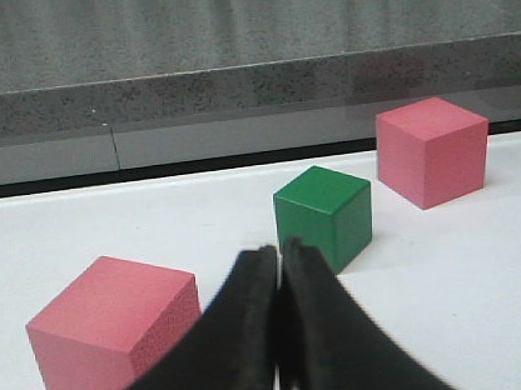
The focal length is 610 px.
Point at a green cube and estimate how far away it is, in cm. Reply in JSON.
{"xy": [322, 208], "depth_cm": 39.4}
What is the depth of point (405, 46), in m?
0.519
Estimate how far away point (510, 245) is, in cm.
42.1
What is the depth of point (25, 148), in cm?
54.3
